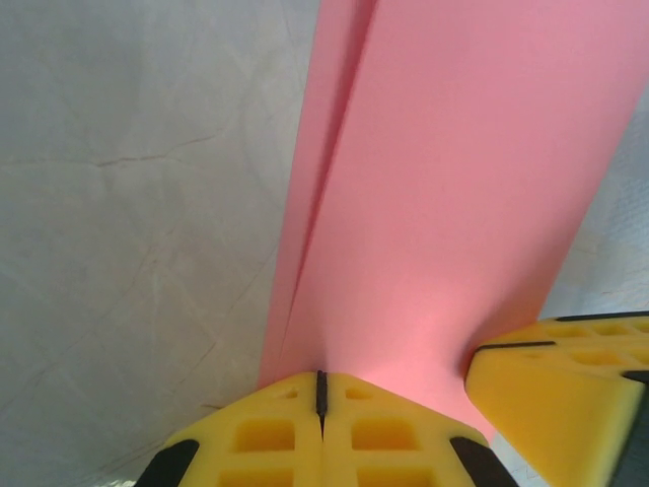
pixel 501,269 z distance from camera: 124 millimetres.
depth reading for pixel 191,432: 65 millimetres.
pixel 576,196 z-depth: 137 millimetres.
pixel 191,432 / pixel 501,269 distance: 101 millimetres.
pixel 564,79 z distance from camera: 108 millimetres.
